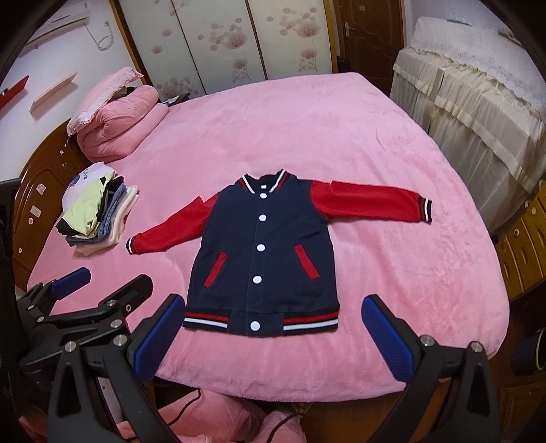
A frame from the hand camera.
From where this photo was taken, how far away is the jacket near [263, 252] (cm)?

44.3

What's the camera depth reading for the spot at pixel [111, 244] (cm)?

57.8

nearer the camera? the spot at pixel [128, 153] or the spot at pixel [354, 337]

spot at pixel [354, 337]

